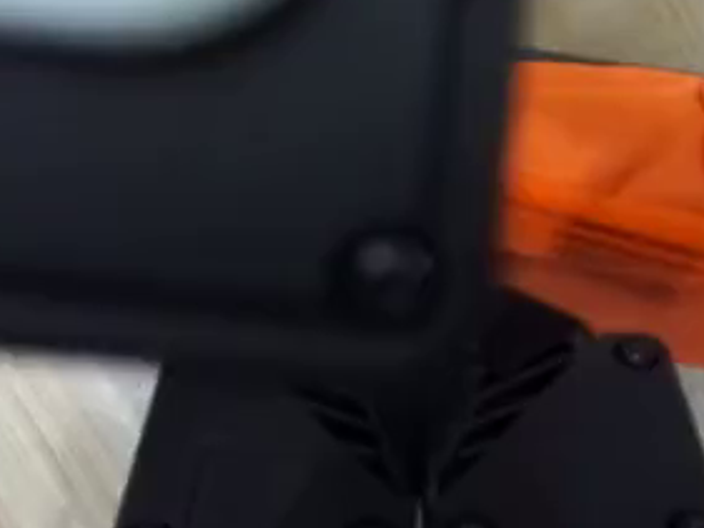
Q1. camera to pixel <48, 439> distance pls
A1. Roughly 38.1 cm from the viewpoint.

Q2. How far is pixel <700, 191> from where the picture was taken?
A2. About 20.4 cm from the camera.

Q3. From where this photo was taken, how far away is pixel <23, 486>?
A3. 39.0 cm, roughly.

